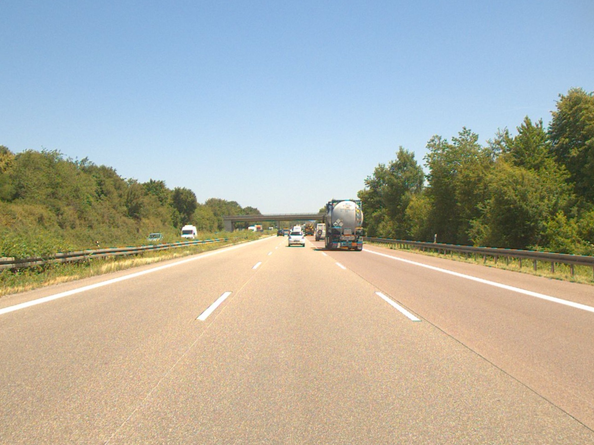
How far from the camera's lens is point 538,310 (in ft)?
46.6

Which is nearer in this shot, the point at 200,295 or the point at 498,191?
the point at 200,295

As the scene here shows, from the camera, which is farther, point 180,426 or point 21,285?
point 21,285

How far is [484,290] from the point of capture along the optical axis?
1923cm

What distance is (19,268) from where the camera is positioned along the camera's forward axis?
22094 mm

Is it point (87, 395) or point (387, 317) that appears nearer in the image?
point (87, 395)

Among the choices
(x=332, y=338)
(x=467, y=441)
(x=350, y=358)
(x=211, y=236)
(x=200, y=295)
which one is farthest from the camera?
(x=211, y=236)

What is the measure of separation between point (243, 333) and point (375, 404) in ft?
15.2

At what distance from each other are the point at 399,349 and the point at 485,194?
4729 cm

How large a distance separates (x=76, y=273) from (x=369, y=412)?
785 inches

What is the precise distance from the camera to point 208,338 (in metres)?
10.5

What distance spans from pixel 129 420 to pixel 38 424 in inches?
27.1

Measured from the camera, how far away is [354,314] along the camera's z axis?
1356 cm

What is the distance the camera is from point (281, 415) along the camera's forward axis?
614 centimetres

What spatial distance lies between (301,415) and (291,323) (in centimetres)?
611

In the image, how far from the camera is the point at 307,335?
10.8 m

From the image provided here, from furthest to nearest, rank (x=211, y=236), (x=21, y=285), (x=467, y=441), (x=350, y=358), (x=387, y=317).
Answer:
1. (x=211, y=236)
2. (x=21, y=285)
3. (x=387, y=317)
4. (x=350, y=358)
5. (x=467, y=441)

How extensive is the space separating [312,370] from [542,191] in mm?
41778

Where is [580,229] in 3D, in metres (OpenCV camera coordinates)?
(15.13, 0.36, 39.32)

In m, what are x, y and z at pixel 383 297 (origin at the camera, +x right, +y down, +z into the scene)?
(2.00, 1.66, 17.15)

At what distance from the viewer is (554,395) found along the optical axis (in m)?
6.95

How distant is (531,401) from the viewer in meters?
6.61

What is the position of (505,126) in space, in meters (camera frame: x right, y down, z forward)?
(15.65, -6.88, 55.20)
